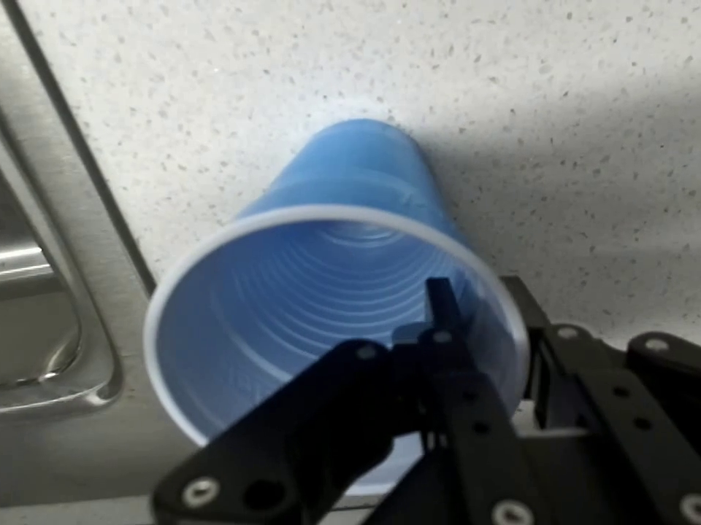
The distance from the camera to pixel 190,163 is 23.5 cm.
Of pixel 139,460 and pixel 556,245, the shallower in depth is pixel 556,245.
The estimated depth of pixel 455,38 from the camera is 19.8 cm.
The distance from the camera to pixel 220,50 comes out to 20.9 cm.
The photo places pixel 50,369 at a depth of 32.4 cm.
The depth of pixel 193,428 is 14.5 cm.
